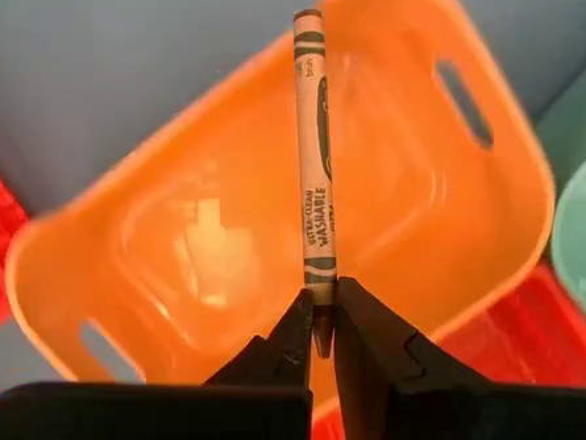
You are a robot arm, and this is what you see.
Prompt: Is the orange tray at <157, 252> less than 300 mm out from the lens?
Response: yep

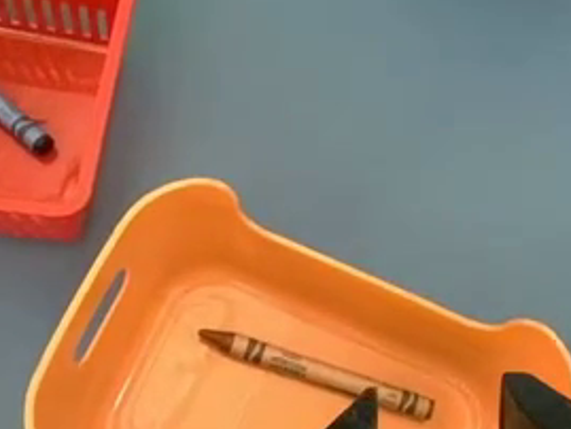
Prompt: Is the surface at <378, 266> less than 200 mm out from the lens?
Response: nope

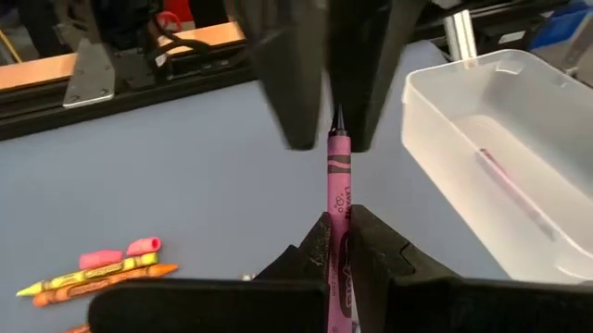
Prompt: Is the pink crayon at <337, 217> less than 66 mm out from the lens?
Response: nope

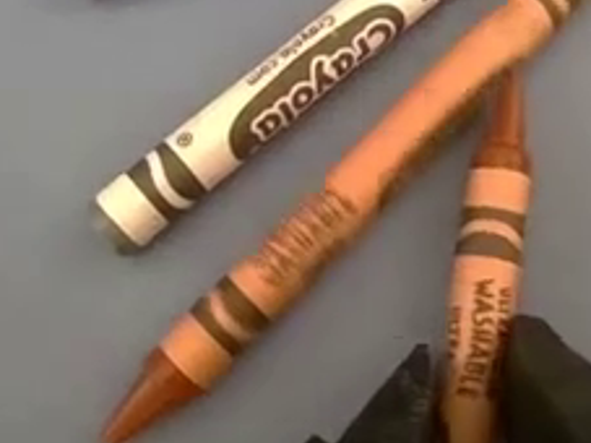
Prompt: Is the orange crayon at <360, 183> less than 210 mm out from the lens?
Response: yep

